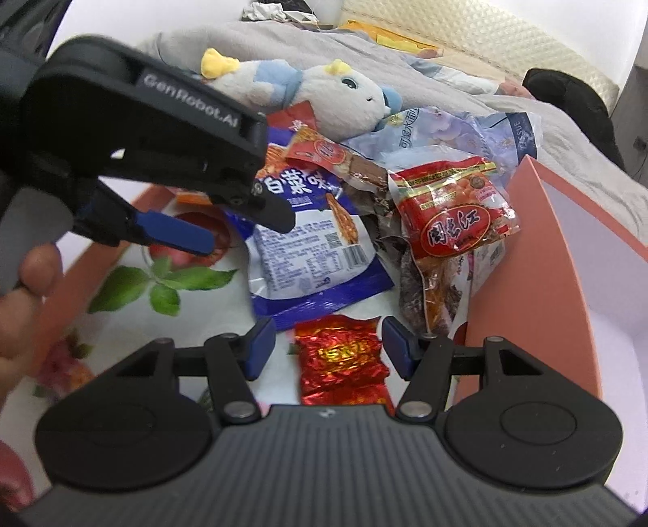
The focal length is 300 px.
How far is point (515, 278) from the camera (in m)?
0.172
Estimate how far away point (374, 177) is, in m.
0.277
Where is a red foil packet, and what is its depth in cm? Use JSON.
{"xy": [340, 357], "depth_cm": 16.6}
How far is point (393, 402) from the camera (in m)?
0.170
